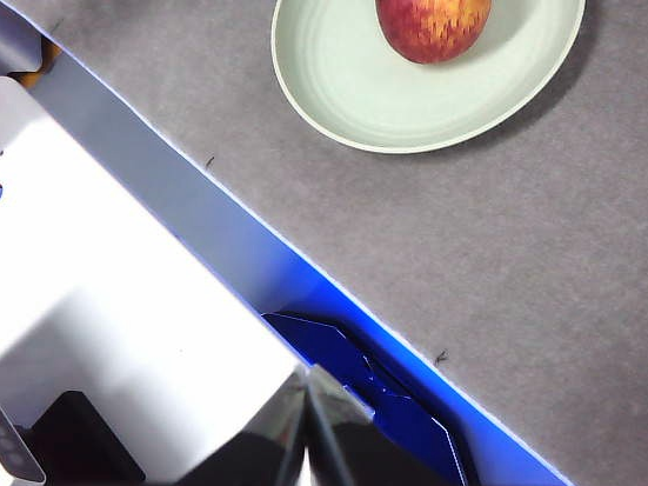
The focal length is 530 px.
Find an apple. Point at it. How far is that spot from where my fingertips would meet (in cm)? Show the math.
Where the fingertips would meet: pixel (307, 383), depth ≈ 13.4 cm
Apple: pixel (428, 30), depth ≈ 31.5 cm
Ahead = object depth − fingertip depth = 31.5 − 13.4 = 18.1 cm
Right of the fingertips ≈ 7.1 cm
Down from the fingertips ≈ -17.4 cm
Straight-line distance = √(ahead² + right² + down²) = √(18.1² + 7.1² + (-17.4)²) = 26.1 cm
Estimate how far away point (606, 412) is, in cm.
28.5
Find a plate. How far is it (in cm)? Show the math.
Pixel: (375, 100)
Edges: (276, 76), (552, 76)
Size in the image = 552 − 276 = 276 px
Real size ≈ 17.4 cm
Depth = focal length × real size ÷ size in the image = 530 × 17.4 ÷ 276 = 33.4 cm
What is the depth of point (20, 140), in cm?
45.9
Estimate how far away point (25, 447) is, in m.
0.294
